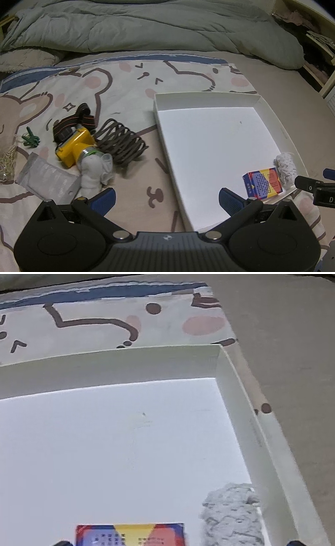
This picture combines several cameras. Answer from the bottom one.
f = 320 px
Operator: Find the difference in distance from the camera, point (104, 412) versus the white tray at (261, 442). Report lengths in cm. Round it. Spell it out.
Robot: eight centimetres
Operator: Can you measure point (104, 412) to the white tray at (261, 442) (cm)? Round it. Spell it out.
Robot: eighteen centimetres
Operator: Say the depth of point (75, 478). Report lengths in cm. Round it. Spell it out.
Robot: thirty centimetres
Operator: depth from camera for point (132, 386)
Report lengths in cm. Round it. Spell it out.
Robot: forty centimetres
